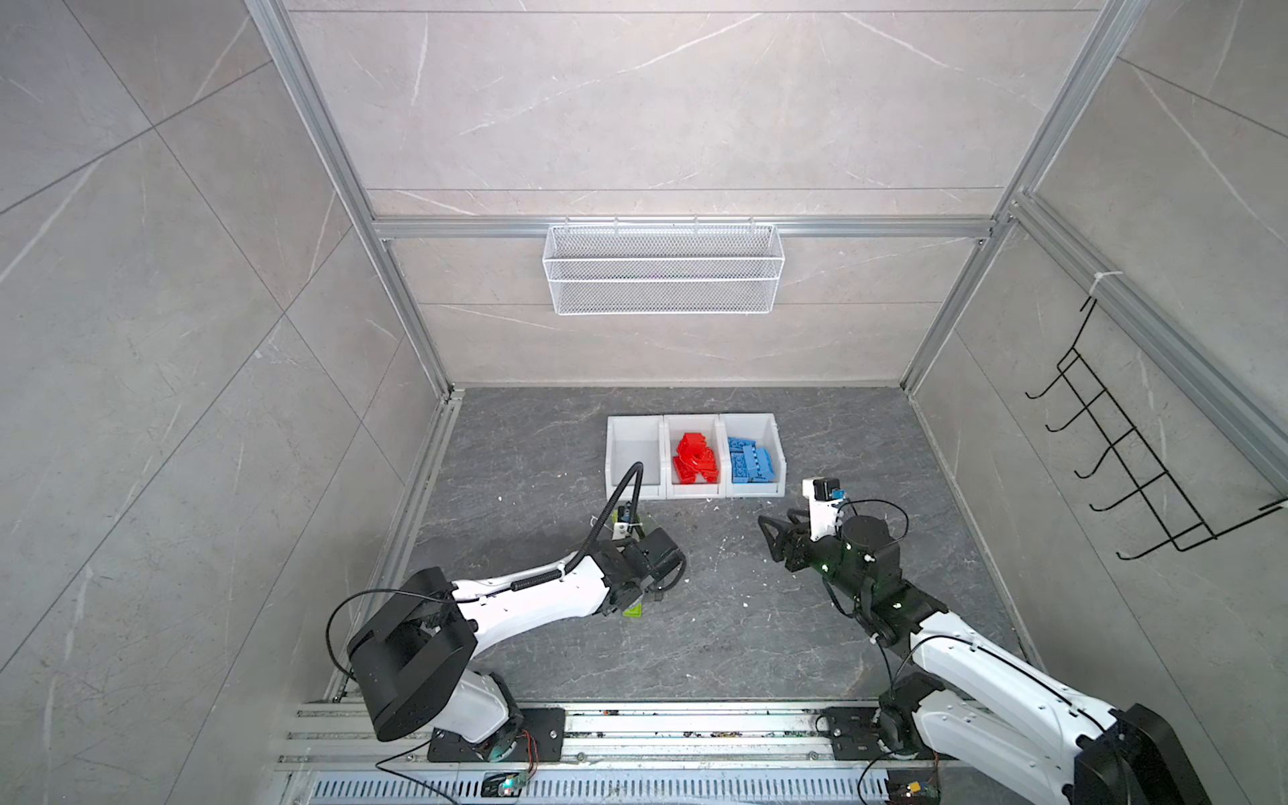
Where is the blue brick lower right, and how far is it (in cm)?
(752, 463), 101.3 cm
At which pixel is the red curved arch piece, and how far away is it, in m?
(693, 457), 1.012 m
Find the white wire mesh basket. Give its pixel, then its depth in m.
(587, 274), 0.903 m
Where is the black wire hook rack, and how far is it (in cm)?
(1072, 368), 79.5 cm
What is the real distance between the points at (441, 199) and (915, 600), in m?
1.01
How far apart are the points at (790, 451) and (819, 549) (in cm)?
41.3
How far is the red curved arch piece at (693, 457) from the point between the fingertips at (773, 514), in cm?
23.5
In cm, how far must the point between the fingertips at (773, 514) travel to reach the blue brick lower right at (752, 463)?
19.7
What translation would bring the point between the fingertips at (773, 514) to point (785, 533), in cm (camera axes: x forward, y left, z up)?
-9.8, 0.6, -1.1
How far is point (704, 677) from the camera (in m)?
0.81
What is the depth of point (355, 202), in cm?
87.6
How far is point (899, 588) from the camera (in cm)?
65.7
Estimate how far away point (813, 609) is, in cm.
87.7
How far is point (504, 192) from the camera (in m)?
0.90
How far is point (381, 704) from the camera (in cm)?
42.4
